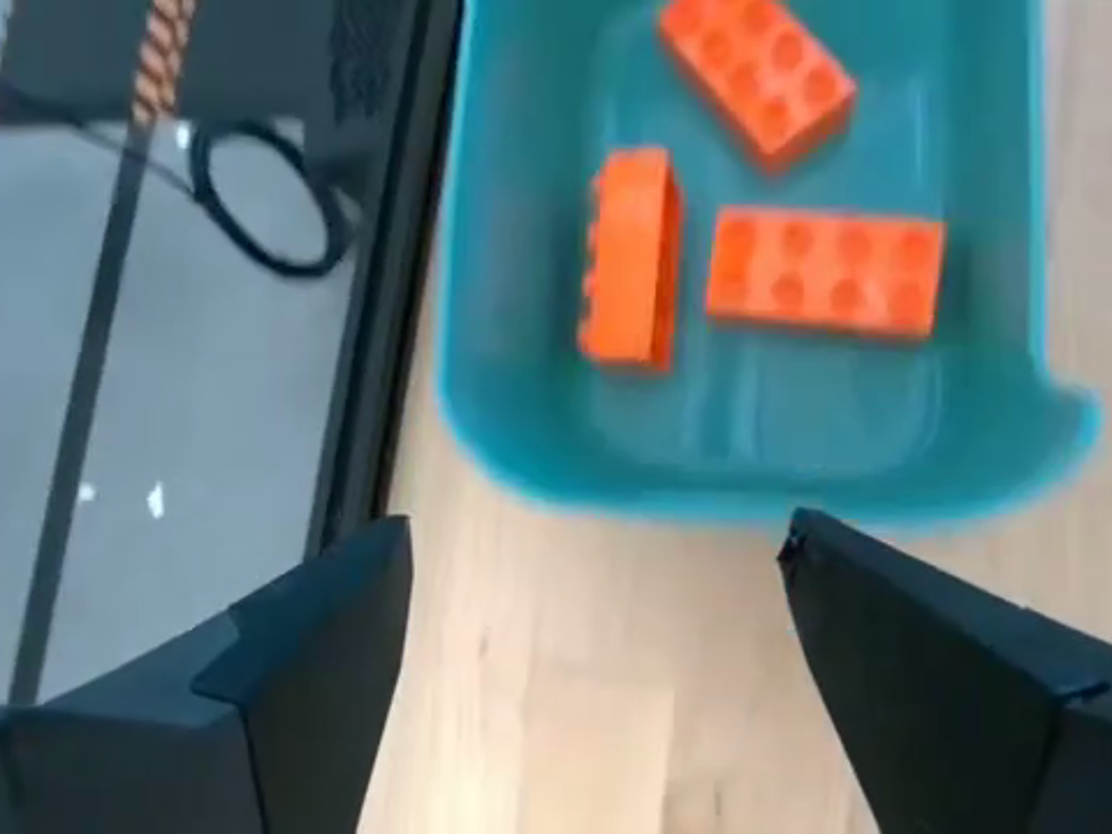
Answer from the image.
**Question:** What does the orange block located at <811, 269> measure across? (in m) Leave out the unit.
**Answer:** 0.031

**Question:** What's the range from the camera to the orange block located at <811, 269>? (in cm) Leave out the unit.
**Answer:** 20.1

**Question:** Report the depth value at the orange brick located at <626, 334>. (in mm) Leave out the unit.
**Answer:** 206

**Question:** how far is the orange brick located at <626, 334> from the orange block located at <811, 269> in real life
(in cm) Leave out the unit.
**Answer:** 5.2

